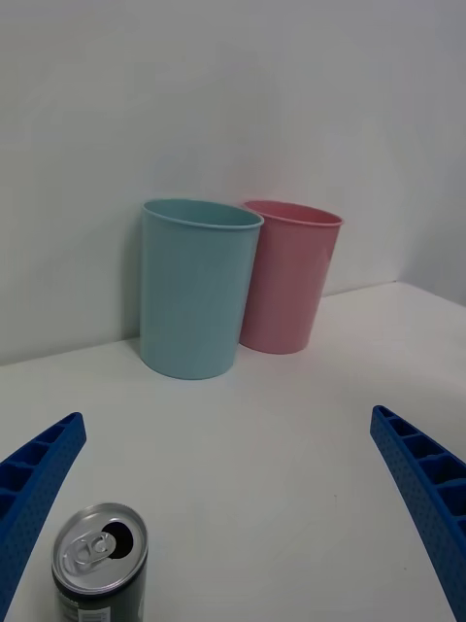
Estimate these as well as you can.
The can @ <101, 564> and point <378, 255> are ninety-one centimetres apart.
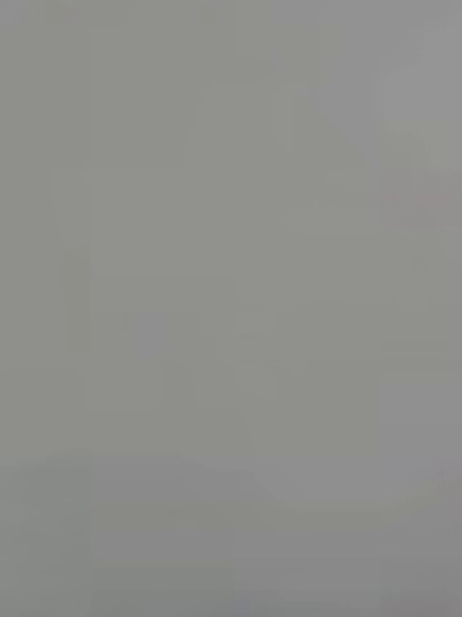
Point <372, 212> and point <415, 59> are four centimetres apart.
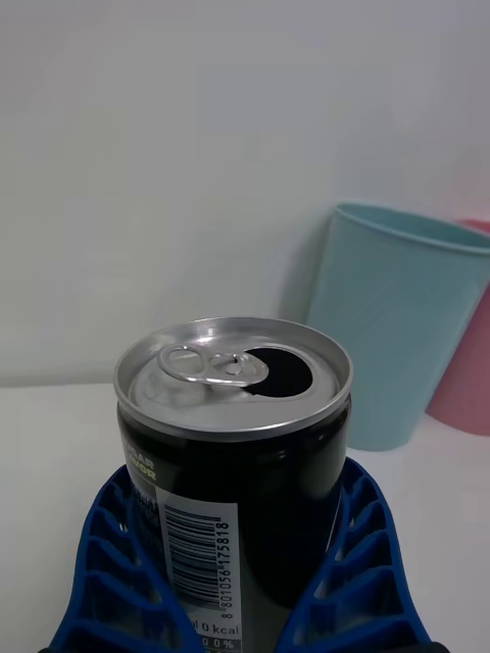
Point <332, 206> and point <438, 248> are fifteen centimetres apart.
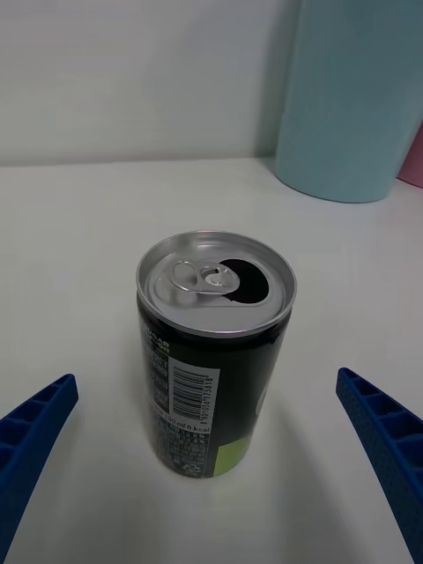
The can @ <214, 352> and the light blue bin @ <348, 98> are thirty-three centimetres apart.
